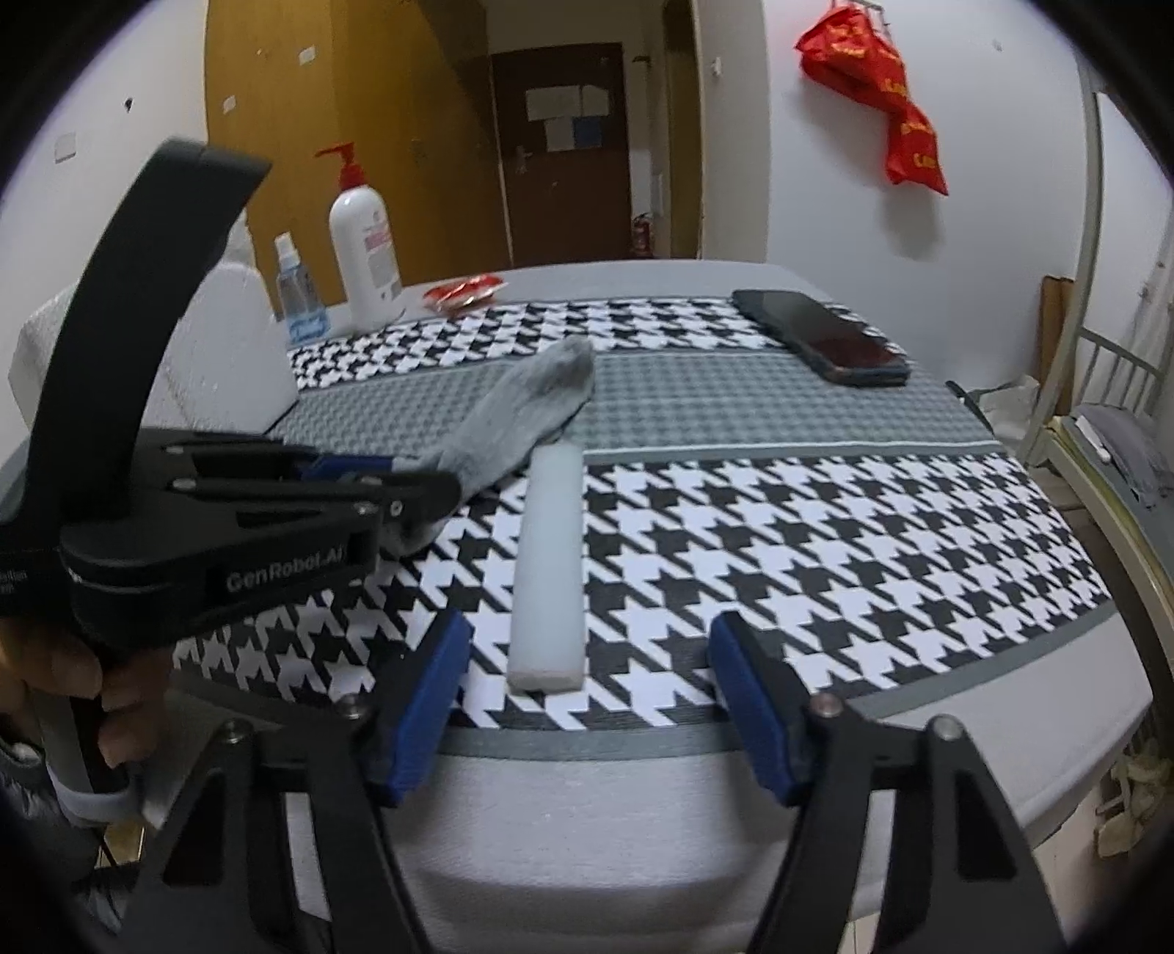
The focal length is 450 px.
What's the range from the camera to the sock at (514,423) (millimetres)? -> The sock at (514,423) sits about 205 millimetres away.
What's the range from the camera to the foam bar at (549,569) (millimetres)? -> The foam bar at (549,569) sits about 144 millimetres away.
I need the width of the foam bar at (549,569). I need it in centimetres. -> roughly 2.3 centimetres
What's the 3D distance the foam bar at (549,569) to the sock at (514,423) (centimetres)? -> That's roughly 8.7 centimetres.
